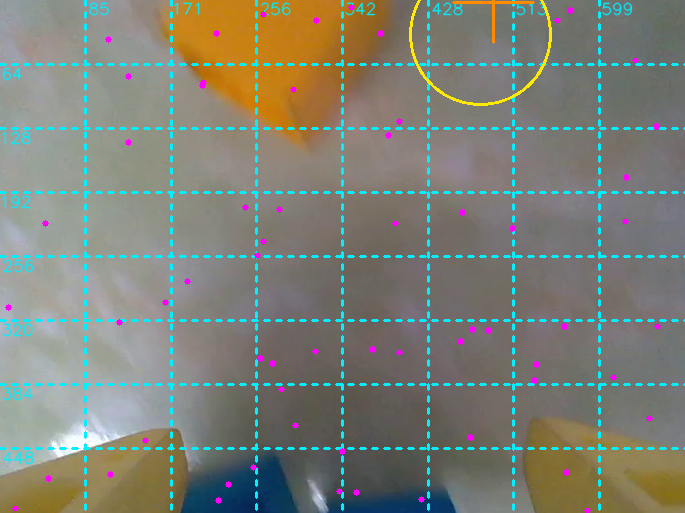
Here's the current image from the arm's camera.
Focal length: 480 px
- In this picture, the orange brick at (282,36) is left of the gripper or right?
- Left, I think.
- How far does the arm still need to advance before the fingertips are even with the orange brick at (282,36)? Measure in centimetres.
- 3.1 cm more.
